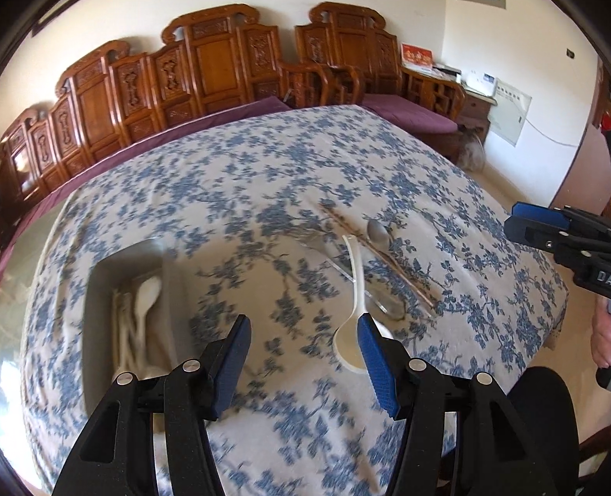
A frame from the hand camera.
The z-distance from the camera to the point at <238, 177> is 40.3 cm.
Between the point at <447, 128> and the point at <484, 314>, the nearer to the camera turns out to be the point at <484, 314>.
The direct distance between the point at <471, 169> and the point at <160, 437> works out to 201.8 cm.
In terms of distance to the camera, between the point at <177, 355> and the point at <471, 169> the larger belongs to the point at <471, 169>.
